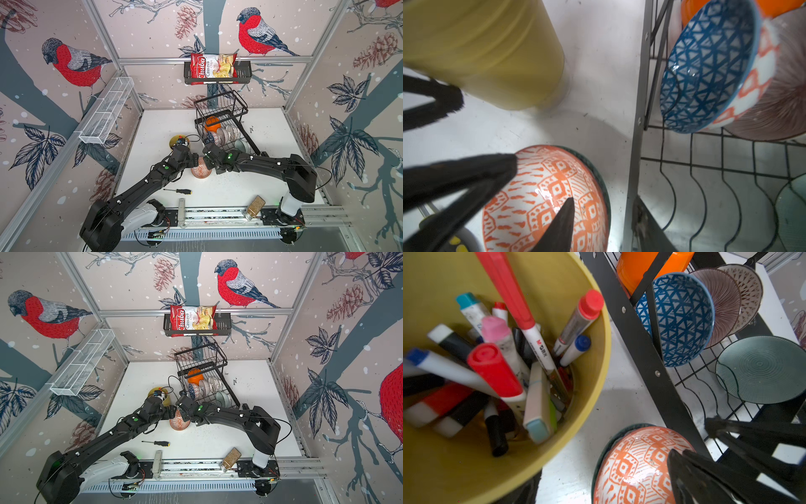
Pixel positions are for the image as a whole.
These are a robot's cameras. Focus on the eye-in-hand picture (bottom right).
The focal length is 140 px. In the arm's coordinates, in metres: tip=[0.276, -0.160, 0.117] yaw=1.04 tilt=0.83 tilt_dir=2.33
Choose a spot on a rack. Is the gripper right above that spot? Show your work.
Rack: at (640, 341)
Going straight down, the gripper lands at: (579, 440)
Error right in the picture ≈ 0.069 m
Error up in the picture ≈ 0.118 m
Picture right, in the arm's axes = (cos(yaw), sin(yaw)) = (cos(1.04), sin(1.04)) = (0.506, 0.862)
Picture up, in the arm's axes = (-sin(yaw), cos(yaw)) = (-0.862, 0.506)
Move = error right * picture right + error up * picture up = 0.069 * (0.506, 0.862) + 0.118 * (-0.862, 0.506) = (-0.067, 0.119) m
Goal = tip + move = (0.276, -0.160) + (-0.067, 0.119) = (0.209, -0.041) m
Length of the move = sqrt((-0.067)^2 + 0.119^2) = 0.137 m
Lined up (within 0.02 m)? 0.137 >= 0.02, so no
